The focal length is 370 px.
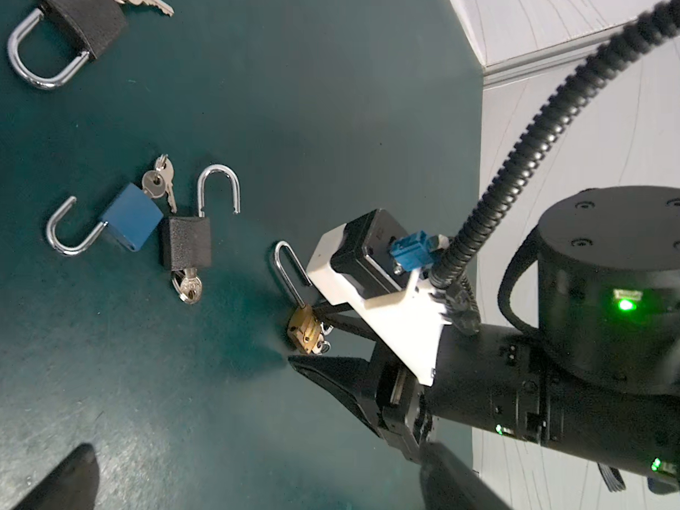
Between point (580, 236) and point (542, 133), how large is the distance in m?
0.047

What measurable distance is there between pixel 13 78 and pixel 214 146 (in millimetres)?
113

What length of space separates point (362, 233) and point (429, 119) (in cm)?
42.2

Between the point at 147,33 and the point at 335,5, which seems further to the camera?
the point at 335,5

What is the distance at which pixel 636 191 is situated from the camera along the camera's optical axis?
0.589 feet

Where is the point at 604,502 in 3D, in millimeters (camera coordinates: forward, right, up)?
(674, 386, -352)

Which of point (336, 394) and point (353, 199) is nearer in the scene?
point (336, 394)

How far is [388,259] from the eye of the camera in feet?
0.651

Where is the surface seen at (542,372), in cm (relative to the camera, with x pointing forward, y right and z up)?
(22.0, 9.9, -5.6)

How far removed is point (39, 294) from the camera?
143mm

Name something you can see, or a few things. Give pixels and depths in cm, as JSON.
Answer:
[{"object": "larger black padlock", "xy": [82, 10], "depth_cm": 15.0}, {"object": "small black padlock", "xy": [186, 243], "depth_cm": 20.0}, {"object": "blue padlock", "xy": [132, 217], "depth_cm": 17.3}]

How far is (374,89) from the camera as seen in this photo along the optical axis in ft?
1.395

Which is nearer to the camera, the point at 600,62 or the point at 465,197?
the point at 600,62

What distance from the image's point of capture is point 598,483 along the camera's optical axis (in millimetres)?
681

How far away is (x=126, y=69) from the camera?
0.179m

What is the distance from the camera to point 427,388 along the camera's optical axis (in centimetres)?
23.6

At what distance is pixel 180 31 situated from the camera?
0.686ft

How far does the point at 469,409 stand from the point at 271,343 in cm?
13.3
